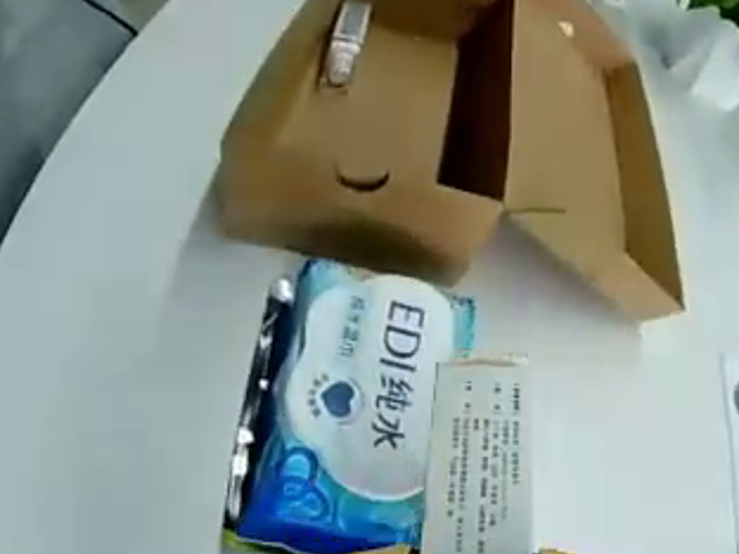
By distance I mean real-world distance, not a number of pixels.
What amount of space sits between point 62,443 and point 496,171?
300 mm

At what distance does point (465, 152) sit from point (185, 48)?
27.9 centimetres

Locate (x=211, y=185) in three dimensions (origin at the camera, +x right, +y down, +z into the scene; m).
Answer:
(-0.113, -0.065, 0.339)

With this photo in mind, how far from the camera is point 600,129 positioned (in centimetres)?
40.7

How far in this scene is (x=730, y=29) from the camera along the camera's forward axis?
1.402 ft

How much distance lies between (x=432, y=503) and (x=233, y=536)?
17.2 centimetres

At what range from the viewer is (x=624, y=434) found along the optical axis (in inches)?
11.48

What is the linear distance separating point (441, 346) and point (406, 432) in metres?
0.048

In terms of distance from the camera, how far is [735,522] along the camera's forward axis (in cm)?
26.4

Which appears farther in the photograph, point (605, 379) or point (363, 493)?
point (605, 379)

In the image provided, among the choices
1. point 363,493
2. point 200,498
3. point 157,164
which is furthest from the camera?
point 157,164

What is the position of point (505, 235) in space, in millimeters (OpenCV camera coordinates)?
(99, -31, 356)

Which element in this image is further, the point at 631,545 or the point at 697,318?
the point at 697,318

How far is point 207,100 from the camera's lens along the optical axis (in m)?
0.379

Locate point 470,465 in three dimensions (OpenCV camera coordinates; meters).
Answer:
(0.024, 0.046, 0.115)

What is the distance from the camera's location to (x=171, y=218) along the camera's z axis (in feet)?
1.055

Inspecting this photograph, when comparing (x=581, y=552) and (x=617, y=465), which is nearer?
(x=581, y=552)

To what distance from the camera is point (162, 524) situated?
0.756 feet

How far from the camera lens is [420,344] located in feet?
0.768

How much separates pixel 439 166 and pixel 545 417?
20.2 centimetres

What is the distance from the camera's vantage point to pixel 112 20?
0.388 metres

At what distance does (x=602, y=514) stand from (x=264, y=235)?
27.7 cm

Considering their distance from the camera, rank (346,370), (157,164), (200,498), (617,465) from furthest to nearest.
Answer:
1. (157,164)
2. (617,465)
3. (200,498)
4. (346,370)
